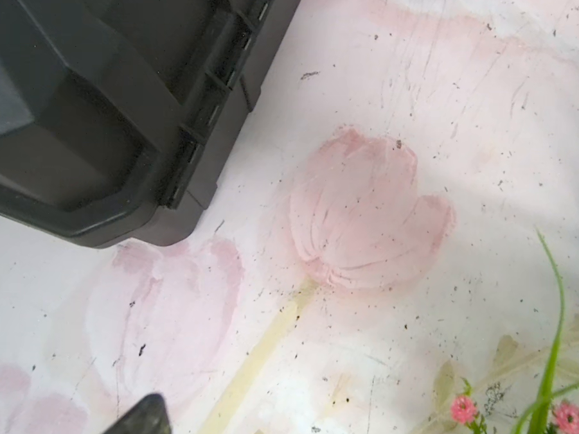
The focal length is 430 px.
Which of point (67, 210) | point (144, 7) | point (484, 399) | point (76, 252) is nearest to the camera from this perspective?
point (144, 7)

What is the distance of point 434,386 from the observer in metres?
0.263

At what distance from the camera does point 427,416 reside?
0.259 metres

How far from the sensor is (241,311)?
0.285 m

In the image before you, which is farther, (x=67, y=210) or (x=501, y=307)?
(x=501, y=307)

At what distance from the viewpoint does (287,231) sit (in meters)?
0.293

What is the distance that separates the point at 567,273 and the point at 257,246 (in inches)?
8.28

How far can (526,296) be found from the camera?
267 mm

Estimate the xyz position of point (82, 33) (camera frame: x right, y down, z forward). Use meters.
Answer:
(-0.059, -0.052, 0.140)

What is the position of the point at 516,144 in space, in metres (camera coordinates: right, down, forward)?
(0.168, -0.050, 0.290)

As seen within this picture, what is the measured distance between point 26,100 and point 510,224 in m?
0.269

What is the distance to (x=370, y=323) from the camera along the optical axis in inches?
10.82

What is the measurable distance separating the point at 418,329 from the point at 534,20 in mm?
252

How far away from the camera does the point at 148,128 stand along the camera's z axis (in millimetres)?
175

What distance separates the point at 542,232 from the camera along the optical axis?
27.5 centimetres

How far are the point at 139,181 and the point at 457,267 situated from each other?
19.7 centimetres

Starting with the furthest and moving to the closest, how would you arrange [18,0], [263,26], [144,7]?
1. [263,26]
2. [144,7]
3. [18,0]

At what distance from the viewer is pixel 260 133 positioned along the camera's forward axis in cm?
31.1

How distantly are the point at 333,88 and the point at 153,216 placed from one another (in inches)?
6.62

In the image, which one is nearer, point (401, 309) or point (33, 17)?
point (33, 17)

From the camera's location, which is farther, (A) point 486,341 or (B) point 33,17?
(A) point 486,341

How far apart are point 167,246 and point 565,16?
1.148 feet

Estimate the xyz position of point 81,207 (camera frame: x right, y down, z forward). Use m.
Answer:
(-0.076, -0.005, 0.186)
